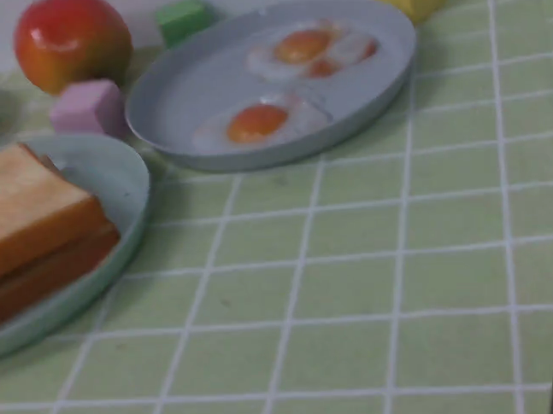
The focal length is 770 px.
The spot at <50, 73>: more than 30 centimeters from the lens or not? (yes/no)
yes
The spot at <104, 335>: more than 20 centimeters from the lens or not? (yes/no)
yes
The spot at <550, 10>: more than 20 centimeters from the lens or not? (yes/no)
yes
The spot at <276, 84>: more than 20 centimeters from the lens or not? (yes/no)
yes
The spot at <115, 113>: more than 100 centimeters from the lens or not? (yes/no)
no
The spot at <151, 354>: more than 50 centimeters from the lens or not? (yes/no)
no
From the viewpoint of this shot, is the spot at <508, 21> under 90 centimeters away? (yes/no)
yes
